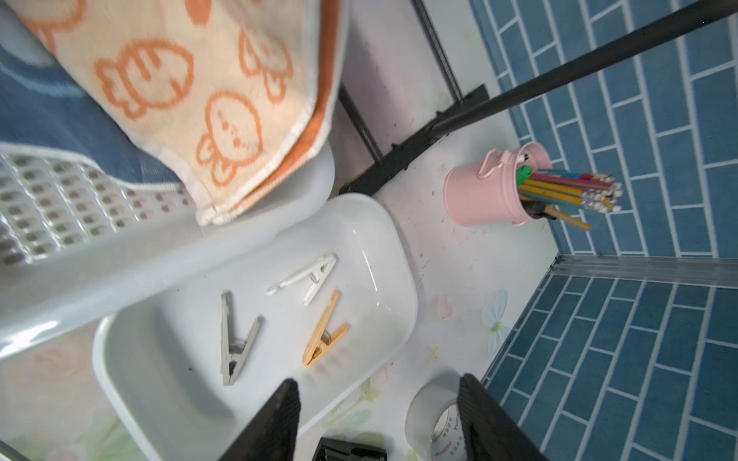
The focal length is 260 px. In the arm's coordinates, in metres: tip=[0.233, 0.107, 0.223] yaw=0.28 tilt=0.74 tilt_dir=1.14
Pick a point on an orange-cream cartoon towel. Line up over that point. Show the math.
Orange-cream cartoon towel: at (213, 77)
Going straight down, the gripper lands at: (272, 302)
Gap right in the picture ≈ -0.059 m
Gap up in the picture ≈ 0.152 m
Picture right, in the arm's axes = (cos(yaw), sin(yaw)) = (cos(0.28), sin(0.28)) = (0.961, 0.276)
Picture up, in the arm's axes = (-sin(yaw), cos(yaw)) = (-0.276, 0.961)
Move = gap right × picture right + gap up × picture up = -0.059 × (0.961, 0.276) + 0.152 × (-0.276, 0.961) = (-0.099, 0.130) m
New position = tip + move = (0.233, 0.107) + (-0.099, 0.130) = (0.134, 0.237) m
Distance to move = √((-0.099)² + 0.130²) = 0.163 m
Already lined up (within 0.02 m)? 0.163 ≥ 0.02, so no
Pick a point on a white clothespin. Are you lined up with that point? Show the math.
White clothespin: at (316, 271)
Going straight down, the gripper lands at: (272, 302)
Gap right in the picture ≈ 0.046 m
Gap up in the picture ≈ 0.030 m
Picture right, in the arm's axes = (cos(yaw), sin(yaw)) = (cos(0.28), sin(0.28)) = (0.961, 0.276)
Picture up, in the arm's axes = (-sin(yaw), cos(yaw)) = (-0.276, 0.961)
Move = gap right × picture right + gap up × picture up = 0.046 × (0.961, 0.276) + 0.030 × (-0.276, 0.961) = (0.036, 0.042) m
New position = tip + move = (0.233, 0.107) + (0.036, 0.042) = (0.269, 0.149) m
Distance to move = √(0.036² + 0.042²) = 0.055 m
Lined up (within 0.02 m)? 0.055 ≥ 0.02, so no
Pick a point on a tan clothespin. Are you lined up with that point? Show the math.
Tan clothespin: at (321, 343)
Going straight down, the gripper lands at: (272, 302)
Gap right in the picture ≈ 0.053 m
Gap up in the picture ≈ -0.046 m
Picture right, in the arm's axes = (cos(yaw), sin(yaw)) = (cos(0.28), sin(0.28)) = (0.961, 0.276)
Picture up, in the arm's axes = (-sin(yaw), cos(yaw)) = (-0.276, 0.961)
Move = gap right × picture right + gap up × picture up = 0.053 × (0.961, 0.276) + (-0.046) × (-0.276, 0.961) = (0.064, -0.030) m
New position = tip + move = (0.233, 0.107) + (0.064, -0.030) = (0.297, 0.077) m
Distance to move = √(0.064² + (-0.030)²) = 0.071 m
Lined up (within 0.02 m)? 0.071 ≥ 0.02, so no
